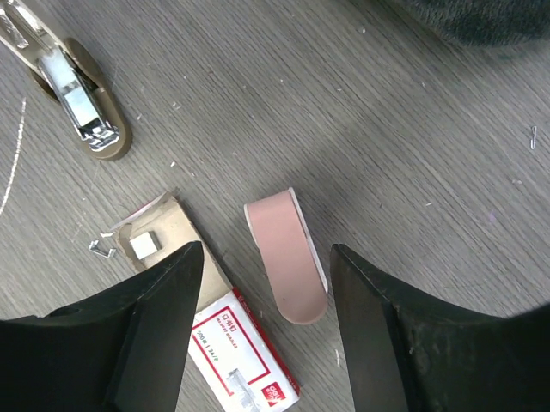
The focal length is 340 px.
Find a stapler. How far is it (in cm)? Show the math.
Position in the image: (67, 73)
Opposite edges: (44, 91), (90, 56)
Size in the image = √((90 - 44)² + (91 - 56)²) = 58 px
Actual size ≈ 3.2 cm
Depth = focal length · actual size / size in the image = 340 · 3.2 / 58 = 18.8 cm
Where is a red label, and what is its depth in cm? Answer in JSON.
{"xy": [273, 394], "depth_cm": 17.8}
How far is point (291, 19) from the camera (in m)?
0.190
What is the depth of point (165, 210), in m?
0.191
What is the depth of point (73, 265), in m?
0.200
